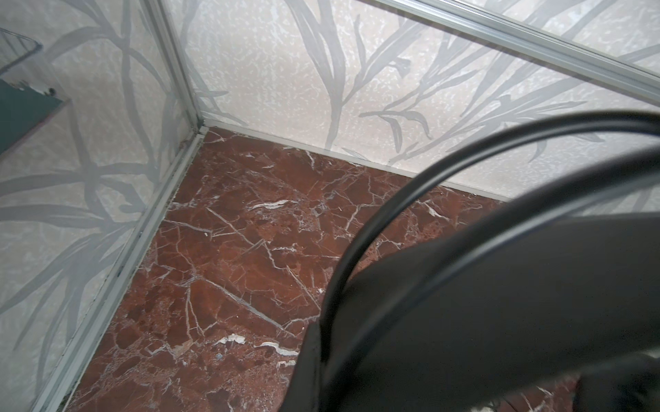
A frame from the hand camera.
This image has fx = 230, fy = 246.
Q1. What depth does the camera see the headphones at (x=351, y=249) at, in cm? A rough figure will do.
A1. 9

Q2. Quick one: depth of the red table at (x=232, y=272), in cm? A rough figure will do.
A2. 49

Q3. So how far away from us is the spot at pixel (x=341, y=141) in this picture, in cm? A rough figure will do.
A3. 70

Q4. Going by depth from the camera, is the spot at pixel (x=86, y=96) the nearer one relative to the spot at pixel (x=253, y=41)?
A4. Yep.

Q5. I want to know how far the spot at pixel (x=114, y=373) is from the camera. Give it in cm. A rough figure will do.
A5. 39

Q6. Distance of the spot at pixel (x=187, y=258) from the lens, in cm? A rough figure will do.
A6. 49

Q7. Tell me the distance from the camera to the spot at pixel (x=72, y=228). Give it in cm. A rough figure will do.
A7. 39

